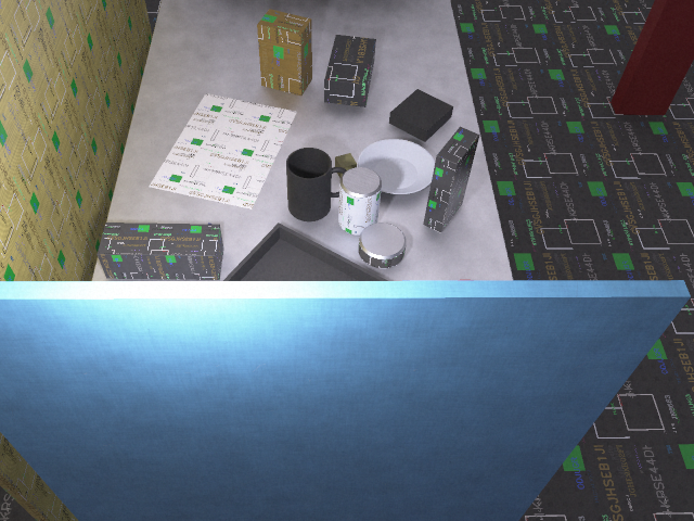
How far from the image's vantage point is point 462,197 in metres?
1.282

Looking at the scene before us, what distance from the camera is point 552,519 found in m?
1.760

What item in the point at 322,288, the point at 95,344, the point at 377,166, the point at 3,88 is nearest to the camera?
the point at 322,288

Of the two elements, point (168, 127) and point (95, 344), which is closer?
point (95, 344)

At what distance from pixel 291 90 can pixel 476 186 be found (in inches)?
18.42

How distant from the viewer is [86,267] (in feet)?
4.821

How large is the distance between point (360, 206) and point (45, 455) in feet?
2.048

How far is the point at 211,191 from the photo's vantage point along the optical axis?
130.6 cm

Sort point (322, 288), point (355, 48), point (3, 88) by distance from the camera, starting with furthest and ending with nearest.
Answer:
point (355, 48)
point (3, 88)
point (322, 288)

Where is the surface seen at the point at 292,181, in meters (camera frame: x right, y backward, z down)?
(-0.098, -1.202, -0.140)

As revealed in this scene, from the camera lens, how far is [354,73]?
145.2 cm

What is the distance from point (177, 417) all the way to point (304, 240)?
0.449m

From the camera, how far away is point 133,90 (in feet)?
6.105

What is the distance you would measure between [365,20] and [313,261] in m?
0.776

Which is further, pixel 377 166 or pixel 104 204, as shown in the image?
pixel 104 204

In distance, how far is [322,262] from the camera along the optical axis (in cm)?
120.7

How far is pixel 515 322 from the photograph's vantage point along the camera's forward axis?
2.245ft

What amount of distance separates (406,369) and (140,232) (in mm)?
598

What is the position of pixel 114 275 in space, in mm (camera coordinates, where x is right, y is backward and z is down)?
(-401, -1162, 25)

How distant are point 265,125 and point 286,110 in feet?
0.220

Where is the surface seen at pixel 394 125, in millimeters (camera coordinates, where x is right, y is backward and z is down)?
(101, -1442, -289)

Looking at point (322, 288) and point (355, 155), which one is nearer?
point (322, 288)

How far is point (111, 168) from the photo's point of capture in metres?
1.651
